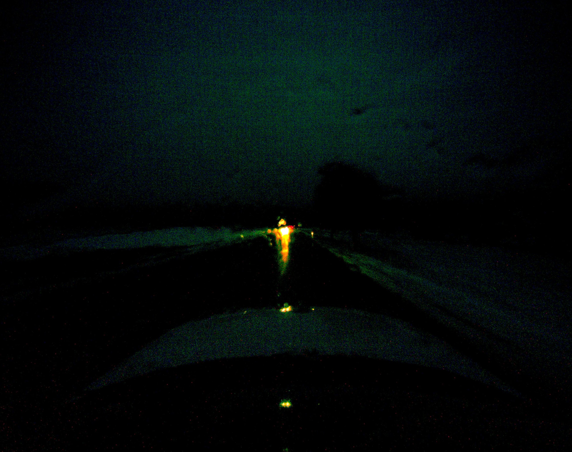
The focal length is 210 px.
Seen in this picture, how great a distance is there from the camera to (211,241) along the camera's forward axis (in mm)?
25605

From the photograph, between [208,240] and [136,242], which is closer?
[136,242]

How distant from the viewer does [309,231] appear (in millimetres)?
27436

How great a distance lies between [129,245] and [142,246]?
835 millimetres

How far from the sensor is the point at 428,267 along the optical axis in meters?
10.8

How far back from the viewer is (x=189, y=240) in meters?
23.9

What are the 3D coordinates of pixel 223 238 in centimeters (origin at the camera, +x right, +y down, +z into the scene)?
(-954, 198, 3053)

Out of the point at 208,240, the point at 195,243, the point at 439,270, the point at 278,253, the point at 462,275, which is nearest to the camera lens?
the point at 462,275

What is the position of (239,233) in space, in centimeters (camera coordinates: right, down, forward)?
(-647, 110, 2734)

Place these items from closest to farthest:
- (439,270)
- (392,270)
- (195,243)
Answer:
(392,270), (439,270), (195,243)

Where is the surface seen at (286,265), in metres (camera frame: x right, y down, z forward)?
(-0.12, 1.58, 8.47)

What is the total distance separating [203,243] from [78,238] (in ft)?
37.3

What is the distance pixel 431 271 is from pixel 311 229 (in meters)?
18.9

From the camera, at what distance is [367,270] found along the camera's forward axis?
7314mm

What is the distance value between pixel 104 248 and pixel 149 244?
341 centimetres

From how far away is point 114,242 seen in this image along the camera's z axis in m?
17.3

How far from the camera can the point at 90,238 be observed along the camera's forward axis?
72.5 ft

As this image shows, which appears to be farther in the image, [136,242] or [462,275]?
[136,242]

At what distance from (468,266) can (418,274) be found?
281 inches

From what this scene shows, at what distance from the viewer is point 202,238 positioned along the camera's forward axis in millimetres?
27225

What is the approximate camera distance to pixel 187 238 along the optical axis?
25.9m

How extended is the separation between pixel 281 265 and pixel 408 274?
4678 mm
